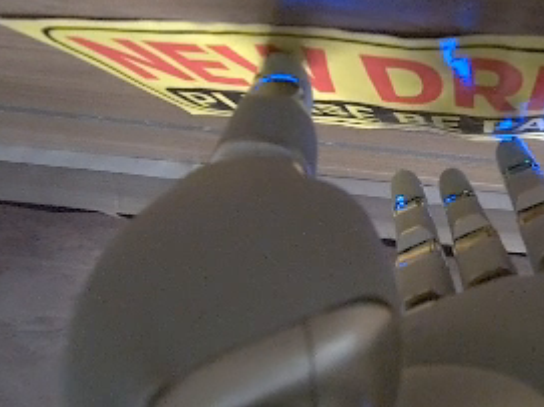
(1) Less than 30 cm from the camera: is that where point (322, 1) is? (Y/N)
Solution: Y
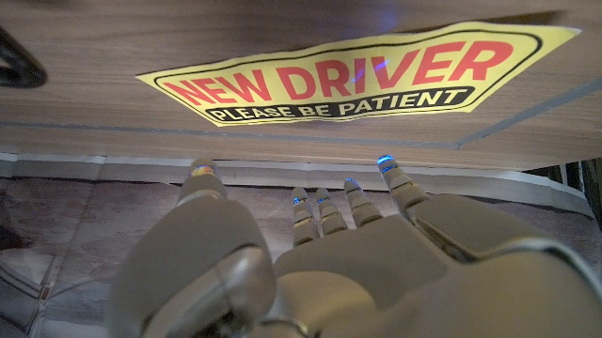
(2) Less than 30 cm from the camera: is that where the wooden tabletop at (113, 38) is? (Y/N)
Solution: Y
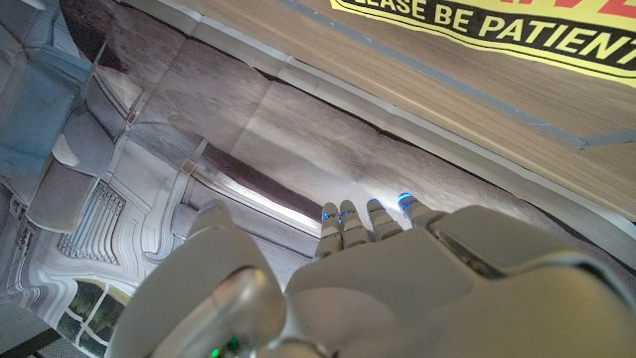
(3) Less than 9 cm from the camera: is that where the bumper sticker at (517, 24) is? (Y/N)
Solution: N
